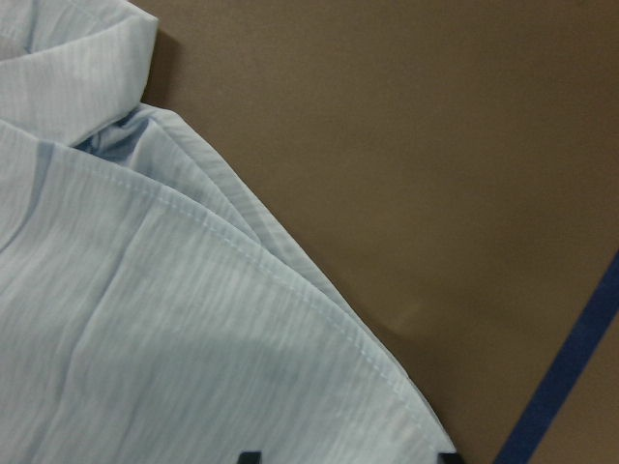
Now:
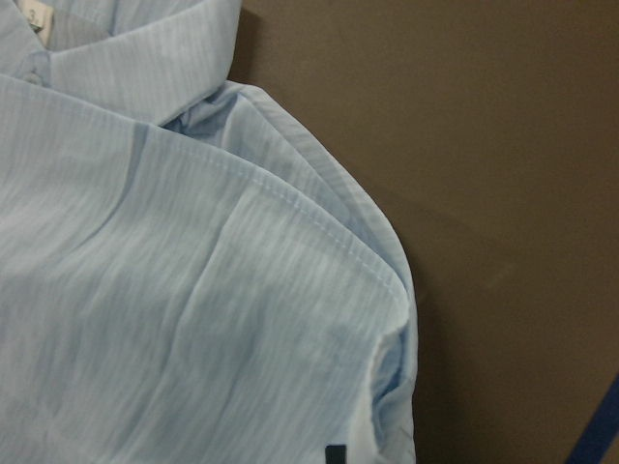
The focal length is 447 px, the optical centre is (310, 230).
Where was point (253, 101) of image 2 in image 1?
[164, 126]
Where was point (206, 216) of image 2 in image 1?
[110, 239]
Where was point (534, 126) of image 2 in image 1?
[435, 162]
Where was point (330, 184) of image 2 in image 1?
[238, 211]
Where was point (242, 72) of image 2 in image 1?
[158, 96]
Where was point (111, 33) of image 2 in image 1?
[28, 50]
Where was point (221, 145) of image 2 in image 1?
[127, 166]
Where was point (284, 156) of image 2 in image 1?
[196, 182]
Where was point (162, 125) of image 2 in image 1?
[71, 145]
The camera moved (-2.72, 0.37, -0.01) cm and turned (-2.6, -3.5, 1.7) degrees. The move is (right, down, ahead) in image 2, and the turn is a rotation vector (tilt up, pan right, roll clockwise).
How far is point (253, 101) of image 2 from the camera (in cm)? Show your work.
In image 1: (164, 126)
Lens distortion: small
Without the rotation = (164, 126) rotated by (2.6, 3.5, -1.7) degrees = (189, 110)
Shift in x = 189 - 253 = -64 px
Pixels from centre = 189 - 310 = -121 px
Depth = (focal length * move right - pixels from centre * move ahead) / shift = (447 * (-2.72) - (-121) * (-0.01)) / (-64) = (-1215.84 - 1.21) / (-64) = -1217.05 / (-64) = 19.0 cm
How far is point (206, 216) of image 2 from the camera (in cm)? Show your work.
In image 1: (110, 239)
Lens distortion: small
Without the rotation = (110, 239) rotated by (2.6, 3.5, -1.7) degrees = (142, 224)
Shift in x = 142 - 206 = -64 px
Pixels from centre = 142 - 310 = -168 px
Depth = (focal length * move right - pixels from centre * move ahead) / shift = (447 * (-2.72) - (-168) * (-0.01)) / (-64) = (-1215.84 - 1.68) / (-64) = -1217.52 / (-64) = 19.0 cm
